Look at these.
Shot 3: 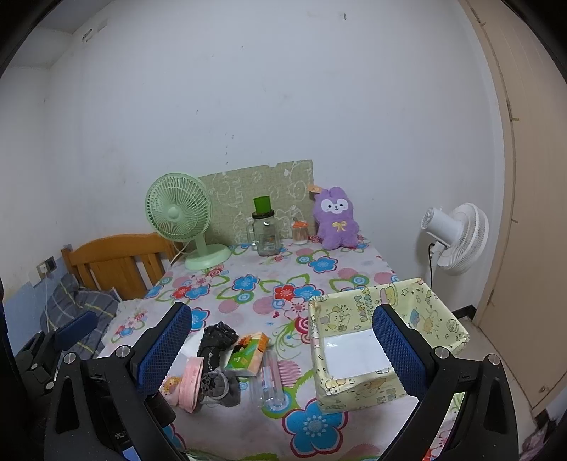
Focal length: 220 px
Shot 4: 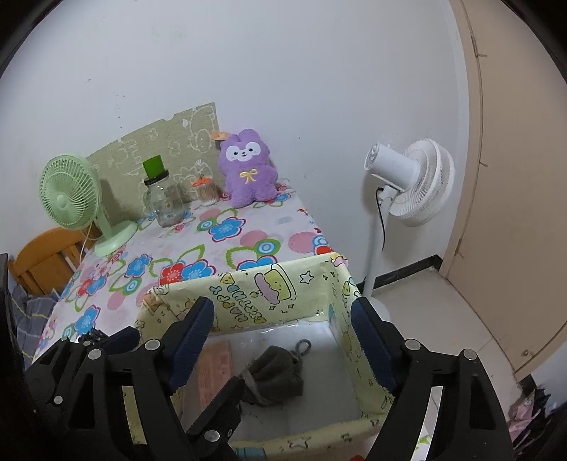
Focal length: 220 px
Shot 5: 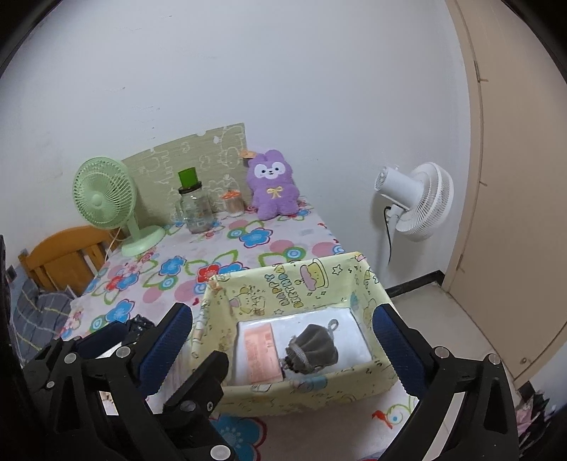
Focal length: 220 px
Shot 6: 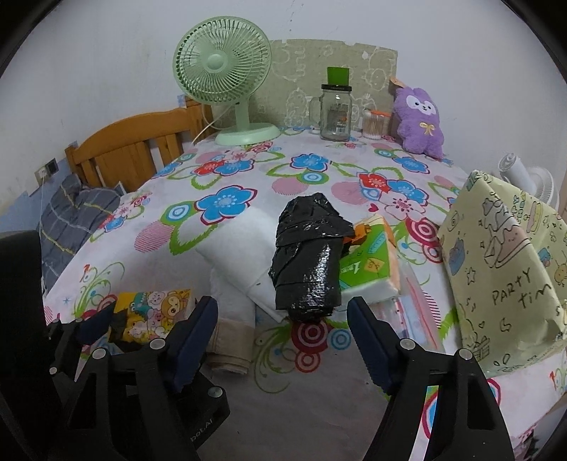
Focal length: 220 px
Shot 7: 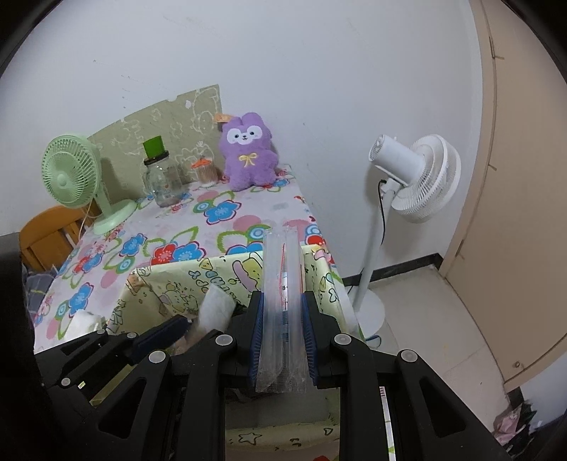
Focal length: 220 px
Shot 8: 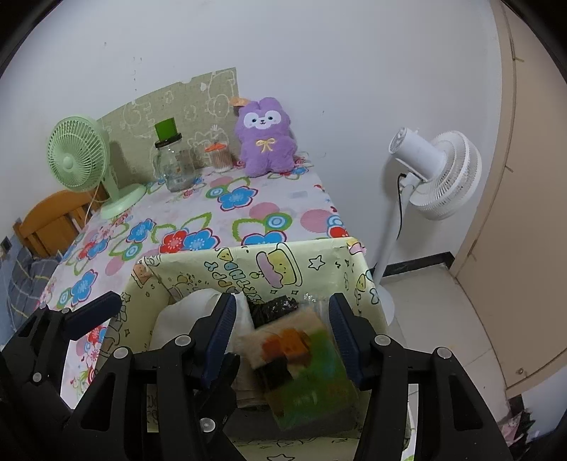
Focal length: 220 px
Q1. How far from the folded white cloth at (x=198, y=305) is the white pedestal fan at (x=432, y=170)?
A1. 619 millimeters

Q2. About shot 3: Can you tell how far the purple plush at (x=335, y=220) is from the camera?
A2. 680 millimeters

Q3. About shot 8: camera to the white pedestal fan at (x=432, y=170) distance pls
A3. 466 millimeters

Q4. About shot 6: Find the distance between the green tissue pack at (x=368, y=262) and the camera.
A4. 140 millimeters

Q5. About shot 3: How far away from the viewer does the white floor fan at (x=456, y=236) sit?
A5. 609 millimeters

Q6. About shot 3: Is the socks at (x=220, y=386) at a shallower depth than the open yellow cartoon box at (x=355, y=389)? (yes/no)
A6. no

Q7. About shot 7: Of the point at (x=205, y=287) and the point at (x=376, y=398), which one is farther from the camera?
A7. the point at (x=205, y=287)

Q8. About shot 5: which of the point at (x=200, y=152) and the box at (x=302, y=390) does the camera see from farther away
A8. the point at (x=200, y=152)

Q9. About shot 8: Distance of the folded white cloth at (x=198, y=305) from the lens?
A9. 144 millimeters

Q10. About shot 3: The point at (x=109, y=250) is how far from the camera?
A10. 843 millimeters

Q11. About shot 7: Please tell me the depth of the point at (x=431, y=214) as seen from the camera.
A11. 483 millimeters

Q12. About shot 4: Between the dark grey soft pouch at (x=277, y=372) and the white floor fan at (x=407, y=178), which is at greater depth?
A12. the white floor fan

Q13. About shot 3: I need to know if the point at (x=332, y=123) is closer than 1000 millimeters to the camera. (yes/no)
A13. yes

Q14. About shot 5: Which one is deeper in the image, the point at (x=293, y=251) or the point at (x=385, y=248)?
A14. the point at (x=385, y=248)

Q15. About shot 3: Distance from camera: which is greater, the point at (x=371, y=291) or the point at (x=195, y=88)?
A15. the point at (x=195, y=88)

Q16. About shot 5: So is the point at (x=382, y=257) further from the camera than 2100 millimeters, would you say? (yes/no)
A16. no

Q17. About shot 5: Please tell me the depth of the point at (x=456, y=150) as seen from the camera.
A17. 728 millimeters

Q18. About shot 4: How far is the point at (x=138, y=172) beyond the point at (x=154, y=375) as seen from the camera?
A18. 503 millimeters

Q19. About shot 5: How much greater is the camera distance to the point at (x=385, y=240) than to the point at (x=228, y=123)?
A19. 324 millimeters

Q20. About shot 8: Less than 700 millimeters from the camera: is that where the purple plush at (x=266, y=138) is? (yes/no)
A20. yes

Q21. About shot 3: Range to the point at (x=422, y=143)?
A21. 675 millimeters

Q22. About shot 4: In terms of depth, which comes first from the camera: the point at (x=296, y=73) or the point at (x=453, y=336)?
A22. the point at (x=296, y=73)

